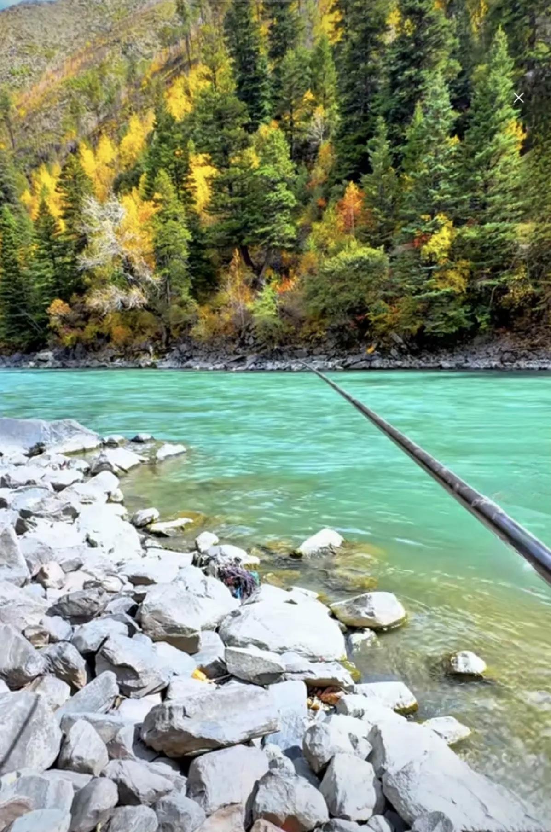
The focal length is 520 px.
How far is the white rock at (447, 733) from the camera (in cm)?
255.3
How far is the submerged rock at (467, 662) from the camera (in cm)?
307.4
